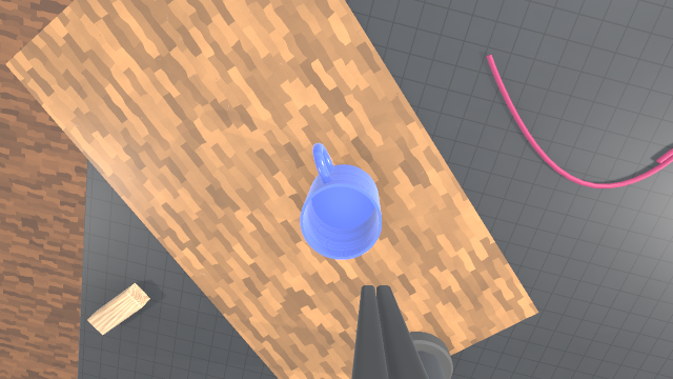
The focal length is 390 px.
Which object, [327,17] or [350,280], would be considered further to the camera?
[350,280]

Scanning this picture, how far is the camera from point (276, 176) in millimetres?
459

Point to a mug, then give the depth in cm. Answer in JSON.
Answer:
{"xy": [341, 210], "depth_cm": 46.3}

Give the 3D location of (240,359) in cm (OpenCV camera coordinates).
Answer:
(-13.3, 23.5, 54.6)

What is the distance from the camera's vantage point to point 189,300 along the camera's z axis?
0.521 metres

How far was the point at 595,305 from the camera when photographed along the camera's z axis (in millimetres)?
490

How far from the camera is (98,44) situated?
42.5 cm

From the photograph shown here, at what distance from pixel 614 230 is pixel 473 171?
0.182 metres

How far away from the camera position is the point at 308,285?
501mm

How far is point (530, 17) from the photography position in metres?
0.396

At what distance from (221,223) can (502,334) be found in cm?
38.5

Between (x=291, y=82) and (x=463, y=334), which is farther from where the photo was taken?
(x=463, y=334)

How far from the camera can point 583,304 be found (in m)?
0.490

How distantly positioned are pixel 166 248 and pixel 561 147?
0.480m

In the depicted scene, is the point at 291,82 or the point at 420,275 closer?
the point at 291,82

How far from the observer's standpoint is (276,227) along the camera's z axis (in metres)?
0.479

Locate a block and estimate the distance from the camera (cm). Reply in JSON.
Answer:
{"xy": [119, 308], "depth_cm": 50.4}

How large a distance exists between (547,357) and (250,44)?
0.532 meters

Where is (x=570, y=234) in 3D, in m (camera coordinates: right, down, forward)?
(0.275, 0.053, 0.463)
